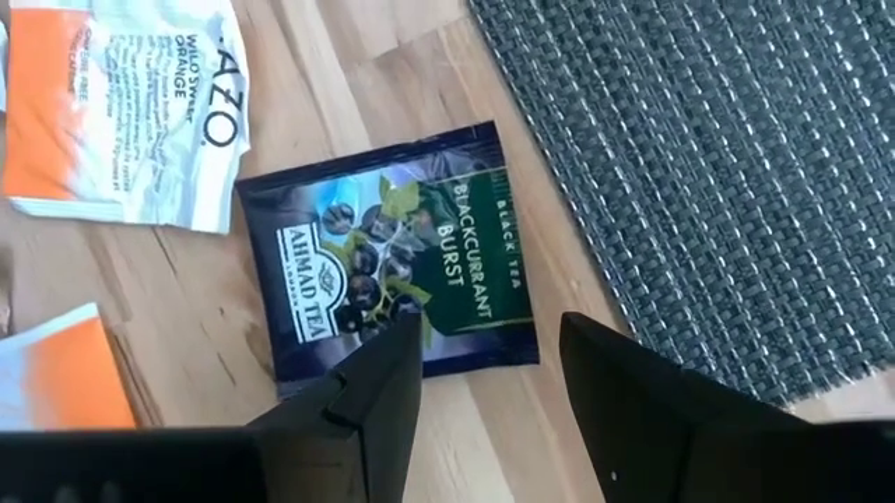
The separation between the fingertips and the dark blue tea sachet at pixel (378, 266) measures 3.8 cm.
